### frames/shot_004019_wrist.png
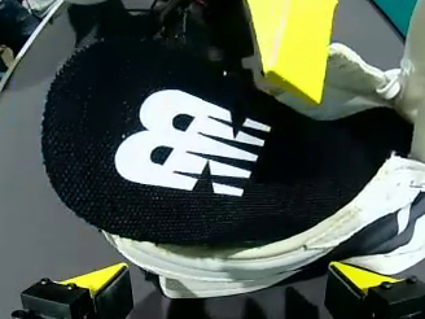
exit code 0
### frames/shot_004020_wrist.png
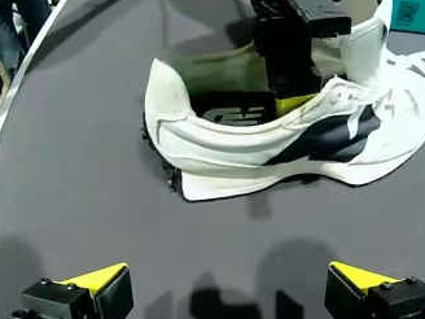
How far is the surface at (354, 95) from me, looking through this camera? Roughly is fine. 0.17 m.
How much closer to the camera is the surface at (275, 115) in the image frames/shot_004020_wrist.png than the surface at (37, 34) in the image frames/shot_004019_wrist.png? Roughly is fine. 0.20 m.
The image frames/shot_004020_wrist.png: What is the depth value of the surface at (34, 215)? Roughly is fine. 0.26 m.
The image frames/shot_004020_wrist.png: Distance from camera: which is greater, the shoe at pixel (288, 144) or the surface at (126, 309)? The shoe at pixel (288, 144).
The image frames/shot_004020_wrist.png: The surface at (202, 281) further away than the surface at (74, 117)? No.
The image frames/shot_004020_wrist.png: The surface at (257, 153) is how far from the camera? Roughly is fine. 0.19 m.
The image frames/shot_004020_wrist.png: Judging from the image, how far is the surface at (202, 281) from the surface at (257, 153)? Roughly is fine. 0.11 m.
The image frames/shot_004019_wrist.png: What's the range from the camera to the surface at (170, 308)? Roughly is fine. 0.17 m.
